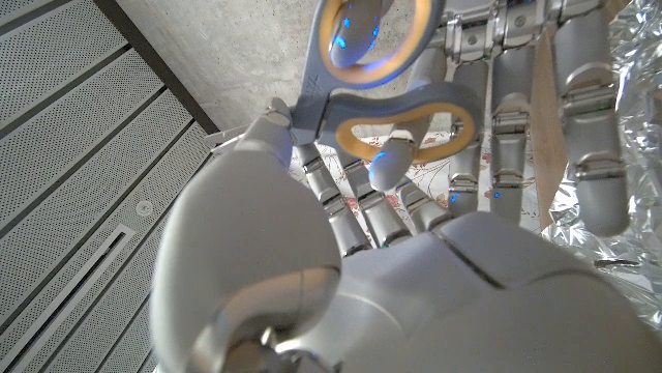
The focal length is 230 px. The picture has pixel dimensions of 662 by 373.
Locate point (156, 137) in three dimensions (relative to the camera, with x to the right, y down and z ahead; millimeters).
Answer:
(-879, -261, 1194)

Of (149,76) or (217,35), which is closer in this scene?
(217,35)

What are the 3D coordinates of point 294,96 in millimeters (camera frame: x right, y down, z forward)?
(-147, -408, 1074)

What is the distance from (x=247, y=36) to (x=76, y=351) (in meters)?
1.401

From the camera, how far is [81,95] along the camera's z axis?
962 mm

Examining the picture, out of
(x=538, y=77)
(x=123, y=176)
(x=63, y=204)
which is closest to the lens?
(x=538, y=77)

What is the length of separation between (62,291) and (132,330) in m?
0.343

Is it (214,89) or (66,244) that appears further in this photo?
(214,89)

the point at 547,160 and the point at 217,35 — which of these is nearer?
the point at 547,160

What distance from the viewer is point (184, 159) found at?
1314 mm

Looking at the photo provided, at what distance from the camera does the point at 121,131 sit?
1.074 meters

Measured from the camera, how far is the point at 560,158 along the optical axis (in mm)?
432

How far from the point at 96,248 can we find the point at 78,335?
33.3cm

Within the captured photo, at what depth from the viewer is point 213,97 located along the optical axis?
127.3 centimetres

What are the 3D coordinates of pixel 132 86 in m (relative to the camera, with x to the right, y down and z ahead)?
(-0.928, -0.466, 1.105)

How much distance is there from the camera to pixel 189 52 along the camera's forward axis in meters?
1.088

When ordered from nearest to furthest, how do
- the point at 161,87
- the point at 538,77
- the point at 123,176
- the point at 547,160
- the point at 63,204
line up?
the point at 547,160, the point at 538,77, the point at 63,204, the point at 123,176, the point at 161,87

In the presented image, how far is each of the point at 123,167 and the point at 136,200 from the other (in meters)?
0.153

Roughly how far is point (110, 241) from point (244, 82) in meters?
0.917

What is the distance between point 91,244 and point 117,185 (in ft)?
0.812

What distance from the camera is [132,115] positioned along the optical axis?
1.107 metres

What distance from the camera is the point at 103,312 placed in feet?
3.406

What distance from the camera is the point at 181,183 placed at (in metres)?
1.306
